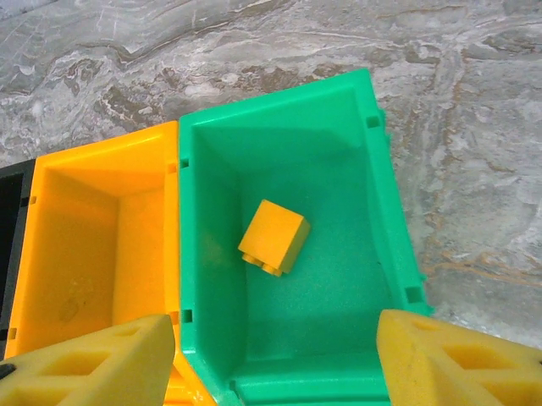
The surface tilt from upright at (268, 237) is 88°.
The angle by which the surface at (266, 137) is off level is 85°.
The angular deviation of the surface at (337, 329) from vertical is 90°.
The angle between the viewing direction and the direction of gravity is 24°.
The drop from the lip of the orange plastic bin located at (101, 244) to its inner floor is 8.0 cm.
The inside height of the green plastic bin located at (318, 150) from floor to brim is 7.8 cm.
